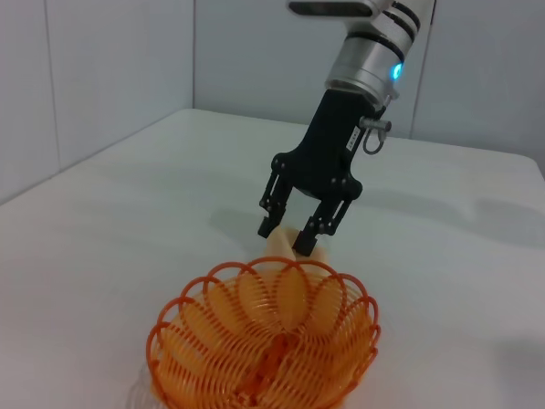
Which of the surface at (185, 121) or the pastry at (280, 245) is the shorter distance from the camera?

Comparing the surface at (185, 121) with the pastry at (280, 245), the nearer to the camera is the pastry at (280, 245).

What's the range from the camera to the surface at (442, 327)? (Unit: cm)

Along the camera's viewing axis, the surface at (442, 327) is 45.1 centimeters out.

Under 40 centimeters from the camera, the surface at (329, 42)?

no

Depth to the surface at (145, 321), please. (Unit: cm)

The surface at (145, 321) has a depth from the camera of 42.1 centimeters.

